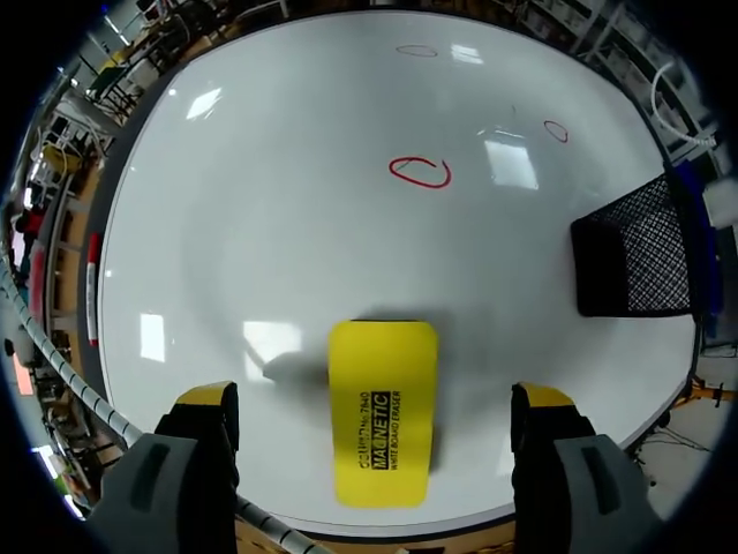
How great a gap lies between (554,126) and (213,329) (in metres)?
0.327

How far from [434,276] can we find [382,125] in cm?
11.2

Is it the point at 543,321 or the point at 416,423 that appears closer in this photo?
the point at 416,423

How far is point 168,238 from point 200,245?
0.142 feet

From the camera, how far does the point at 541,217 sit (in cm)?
13.5

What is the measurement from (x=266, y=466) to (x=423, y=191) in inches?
8.37

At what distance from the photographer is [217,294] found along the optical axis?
136 mm

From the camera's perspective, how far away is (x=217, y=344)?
132mm

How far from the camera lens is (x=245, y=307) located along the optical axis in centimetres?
13.4

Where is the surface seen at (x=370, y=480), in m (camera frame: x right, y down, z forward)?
(-0.002, 0.102, 0.095)

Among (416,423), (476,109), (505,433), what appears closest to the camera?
(416,423)

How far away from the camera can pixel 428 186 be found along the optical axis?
13.9 centimetres

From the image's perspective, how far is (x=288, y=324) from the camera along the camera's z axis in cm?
13.2

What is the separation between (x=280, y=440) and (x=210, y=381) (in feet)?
0.205

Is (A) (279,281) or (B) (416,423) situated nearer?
(B) (416,423)

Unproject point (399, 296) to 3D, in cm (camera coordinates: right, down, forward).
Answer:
(1.3, 0.7, 13.2)

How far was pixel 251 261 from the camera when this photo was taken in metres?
0.138

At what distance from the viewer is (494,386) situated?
12.4 centimetres

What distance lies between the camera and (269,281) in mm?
136

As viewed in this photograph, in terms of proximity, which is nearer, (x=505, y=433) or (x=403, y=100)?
(x=505, y=433)

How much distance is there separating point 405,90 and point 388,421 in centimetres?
22.6

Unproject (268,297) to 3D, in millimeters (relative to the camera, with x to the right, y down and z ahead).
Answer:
(-63, 9, 135)

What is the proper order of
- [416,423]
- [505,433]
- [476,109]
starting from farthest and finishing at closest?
[476,109], [505,433], [416,423]
